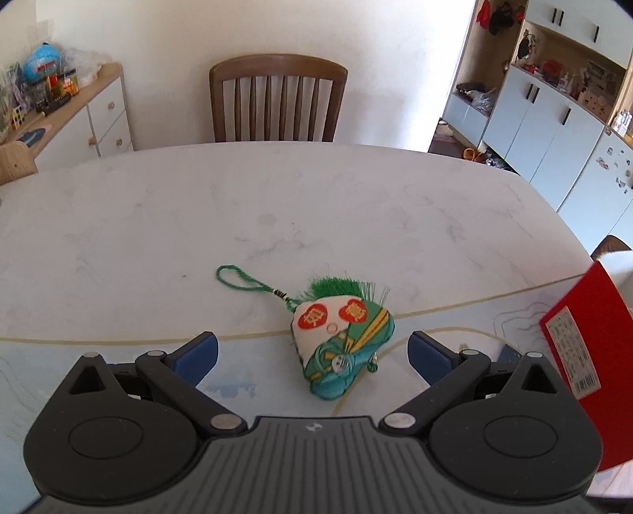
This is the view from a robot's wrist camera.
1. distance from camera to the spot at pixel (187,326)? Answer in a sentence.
The spot at pixel (187,326) sits 223 millimetres from the camera.
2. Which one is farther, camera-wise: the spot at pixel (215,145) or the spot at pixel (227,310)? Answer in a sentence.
Out of the spot at pixel (215,145) and the spot at pixel (227,310), the one further from the camera is the spot at pixel (215,145).
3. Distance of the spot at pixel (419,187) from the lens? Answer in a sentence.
Seen from the camera, the spot at pixel (419,187) lies at a depth of 394 millimetres.
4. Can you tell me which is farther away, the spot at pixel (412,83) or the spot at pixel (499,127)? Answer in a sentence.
Of the spot at pixel (412,83) and the spot at pixel (499,127), the more distant from the viewpoint is the spot at pixel (499,127).
